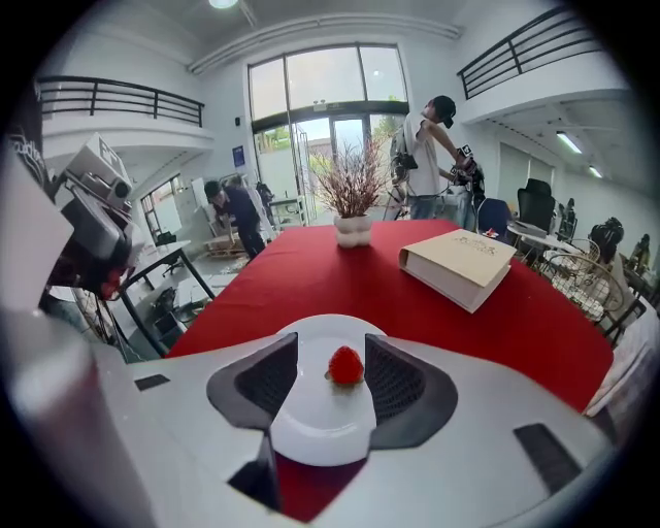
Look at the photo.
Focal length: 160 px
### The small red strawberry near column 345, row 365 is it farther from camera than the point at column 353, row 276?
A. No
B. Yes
A

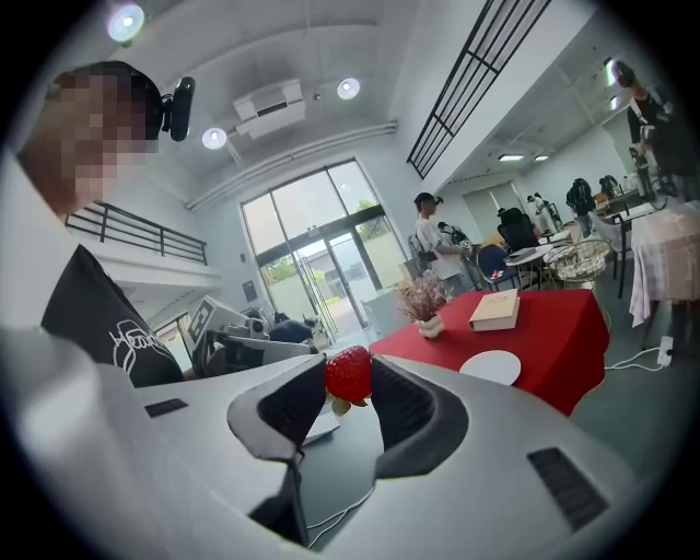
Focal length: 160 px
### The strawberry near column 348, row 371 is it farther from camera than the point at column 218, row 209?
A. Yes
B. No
B

